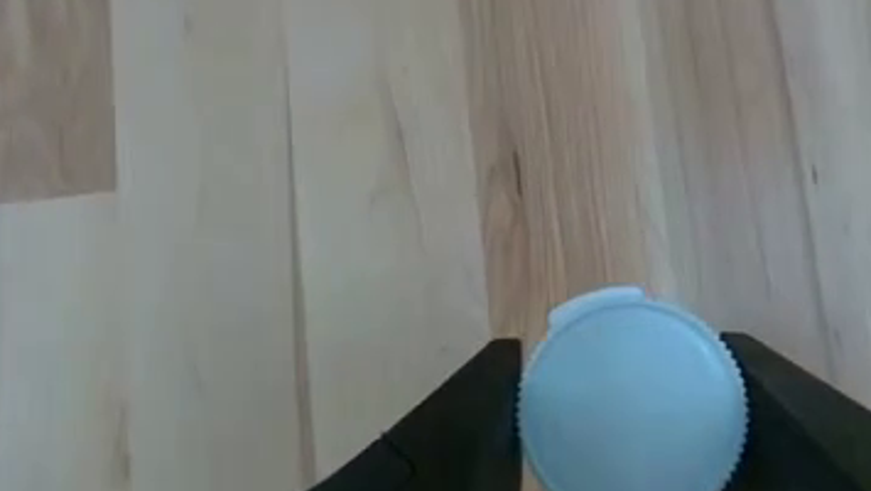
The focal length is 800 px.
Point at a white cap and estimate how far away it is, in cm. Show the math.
Pixel: (634, 391)
Edge pixels: (530, 361), (734, 463)
Size in pixels = sqrt((734 - 530)^2 + (463 - 361)^2) = 228 px
Physical size: about 2.6 cm
Depth = focal length * physical size / size in pixels = 800 * 2.6 / 228 = 9.1 cm
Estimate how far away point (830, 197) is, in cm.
18.8
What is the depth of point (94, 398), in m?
0.187
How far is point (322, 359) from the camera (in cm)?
18.6
